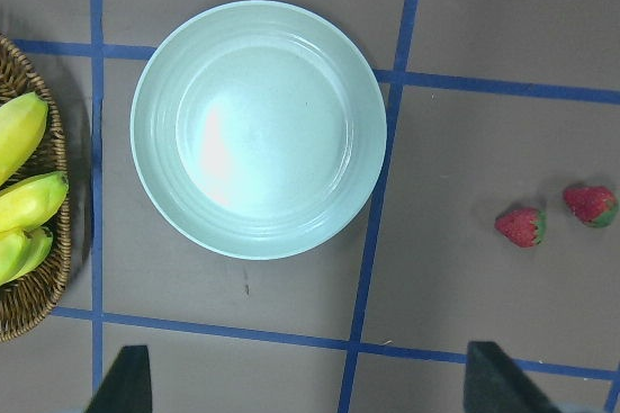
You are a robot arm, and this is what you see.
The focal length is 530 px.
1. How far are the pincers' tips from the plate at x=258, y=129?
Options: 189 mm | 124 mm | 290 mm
290 mm
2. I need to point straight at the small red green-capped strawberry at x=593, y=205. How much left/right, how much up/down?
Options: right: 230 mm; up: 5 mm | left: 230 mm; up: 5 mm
right: 230 mm; up: 5 mm
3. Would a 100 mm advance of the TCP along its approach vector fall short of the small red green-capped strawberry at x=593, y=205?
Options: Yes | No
Yes
